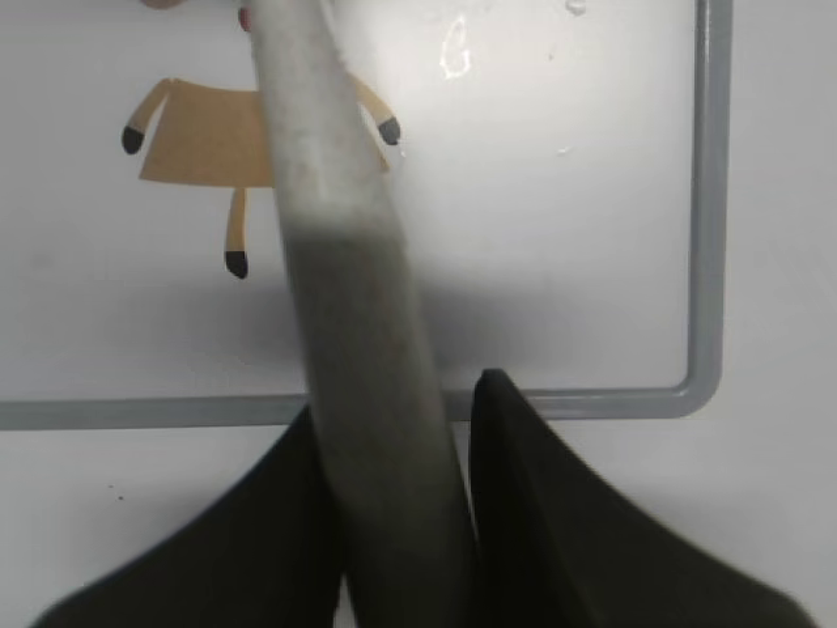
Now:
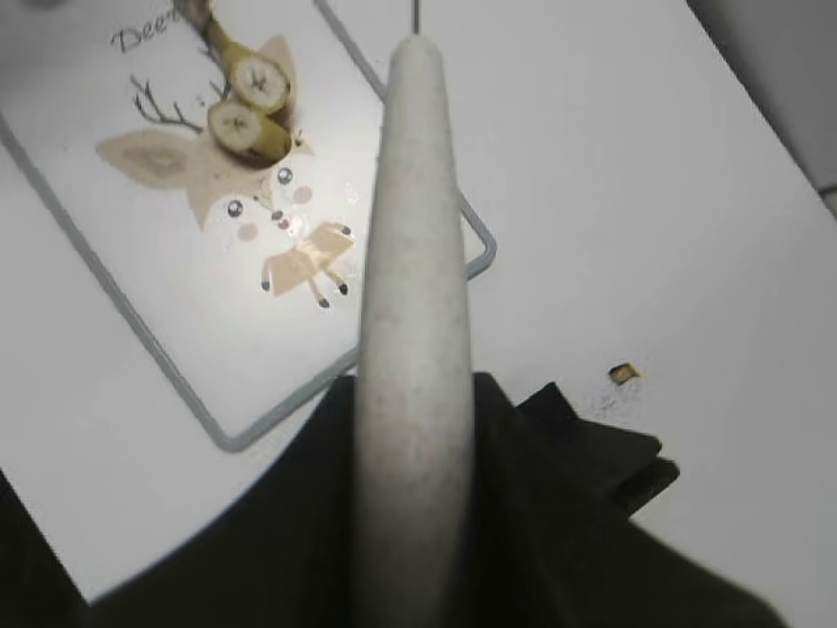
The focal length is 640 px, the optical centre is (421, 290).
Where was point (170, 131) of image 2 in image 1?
hidden
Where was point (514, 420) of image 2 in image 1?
on the gripper
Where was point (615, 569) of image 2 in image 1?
on the gripper
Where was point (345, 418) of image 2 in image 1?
on the gripper
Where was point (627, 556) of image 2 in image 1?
on the gripper
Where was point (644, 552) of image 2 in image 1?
on the gripper
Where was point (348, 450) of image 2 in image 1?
on the gripper
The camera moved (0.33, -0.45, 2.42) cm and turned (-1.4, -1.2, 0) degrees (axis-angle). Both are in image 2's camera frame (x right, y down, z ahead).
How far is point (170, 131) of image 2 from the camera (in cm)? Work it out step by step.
Same point in image 1: hidden, so can't triangulate
Depth by eye ~ 40.4 cm
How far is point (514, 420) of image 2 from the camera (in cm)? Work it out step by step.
Same point in image 1: it moves with the camera, so can't triangulate
Depth by eye ~ 10.0 cm
